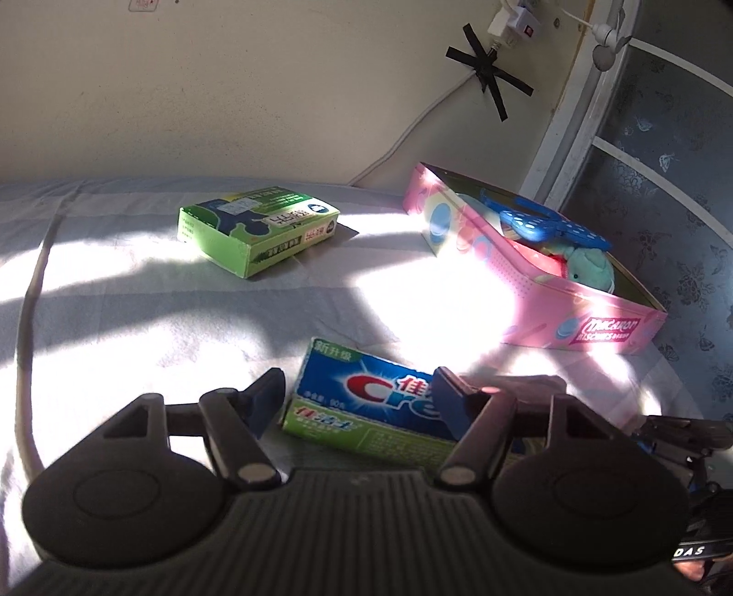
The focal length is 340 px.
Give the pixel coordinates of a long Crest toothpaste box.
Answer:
(366, 389)

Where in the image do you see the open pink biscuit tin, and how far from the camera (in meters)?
(527,293), 0.240 meters

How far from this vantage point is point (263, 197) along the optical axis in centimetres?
29.2

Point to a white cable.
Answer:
(407,132)

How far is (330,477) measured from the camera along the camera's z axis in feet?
0.198

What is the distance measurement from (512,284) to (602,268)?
0.208 metres

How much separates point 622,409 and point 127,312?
414 mm

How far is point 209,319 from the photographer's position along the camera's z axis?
19.4 centimetres

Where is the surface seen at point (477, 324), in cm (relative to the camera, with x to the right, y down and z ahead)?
(10.3, 2.5, 27.9)

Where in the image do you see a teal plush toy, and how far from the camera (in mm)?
(590,270), 347 mm

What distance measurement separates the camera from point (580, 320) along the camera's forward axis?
0.264 m

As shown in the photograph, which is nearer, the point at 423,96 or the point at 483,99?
the point at 423,96

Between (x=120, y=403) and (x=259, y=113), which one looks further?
(x=259, y=113)

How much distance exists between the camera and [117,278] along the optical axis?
0.192 metres

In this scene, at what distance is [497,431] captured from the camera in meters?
0.078

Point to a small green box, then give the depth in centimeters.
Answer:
(256, 229), 23.7 centimeters

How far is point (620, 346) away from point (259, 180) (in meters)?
0.497

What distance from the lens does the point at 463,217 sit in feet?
1.054

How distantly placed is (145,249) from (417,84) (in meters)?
0.427

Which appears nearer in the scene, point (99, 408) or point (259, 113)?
point (99, 408)

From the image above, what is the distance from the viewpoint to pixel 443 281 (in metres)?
0.326

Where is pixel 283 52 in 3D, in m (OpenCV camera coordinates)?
(-0.088, -0.292, 0.329)
